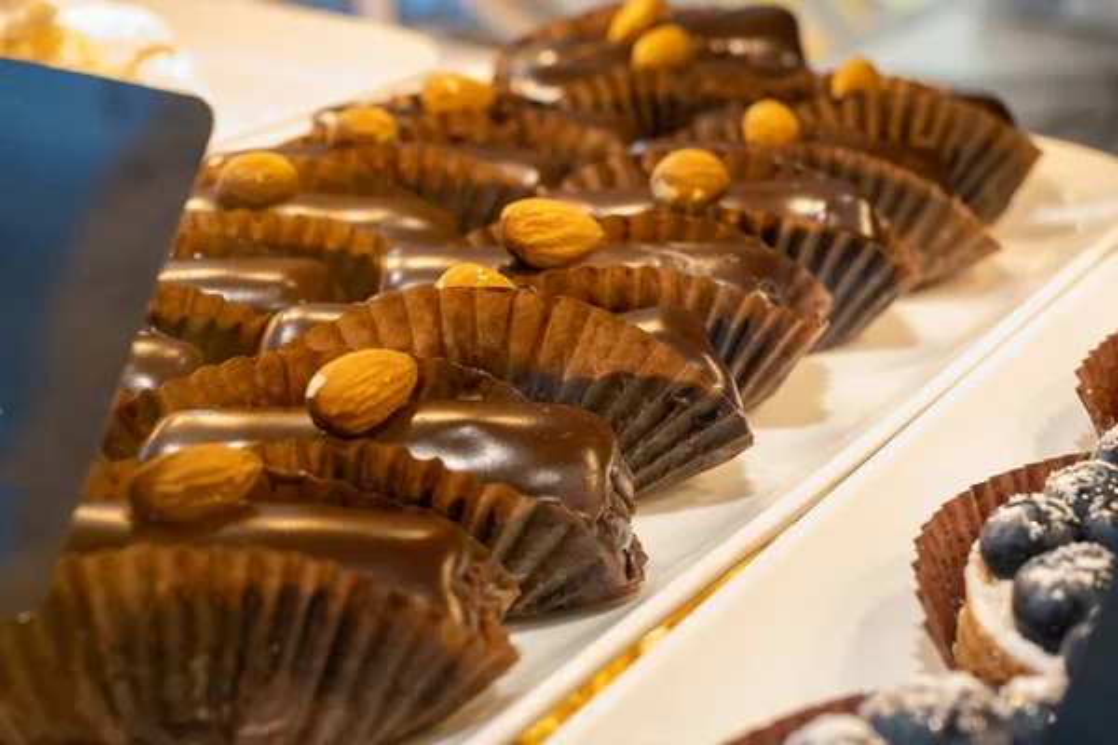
how far is it the chocolate covered pastry at (466, 485) to the whole almond at (194, 483)
(in cm) Leave out the unit.
4.5
Tell me the distance between the brown paper liner at (461, 500) and the blueberry at (1061, 591). (in cm) Leave out the unit.
9.5
How far off is the blueberry at (1061, 591) from whoever took this picture in cm? Leave out the unit.
30.7
From this vantage point, how far off is the whole almond at (194, 483) in cm? Leave out the unit.
32.2
Let me know whether the brown paper liner at (461, 500) is farther from the camera than 60 cm. True or false?
False
Can you estimate how far the point at (1020, 388) is from the point at (1049, 511) in cm? Leave out the unit.
10.1
